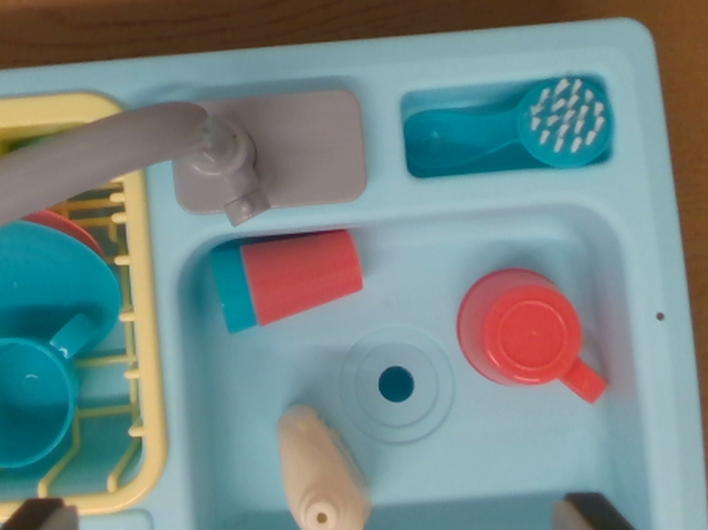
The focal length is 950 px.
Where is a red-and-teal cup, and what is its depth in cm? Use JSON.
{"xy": [287, 278], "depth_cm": 45.2}
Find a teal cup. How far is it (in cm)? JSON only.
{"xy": [7, 401], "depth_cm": 47.4}
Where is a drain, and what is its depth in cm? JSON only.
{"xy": [396, 385], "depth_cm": 48.5}
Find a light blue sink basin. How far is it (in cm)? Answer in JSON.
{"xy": [482, 247], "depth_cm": 48.5}
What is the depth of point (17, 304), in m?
0.46
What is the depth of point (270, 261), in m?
0.45
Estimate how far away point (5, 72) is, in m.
0.44
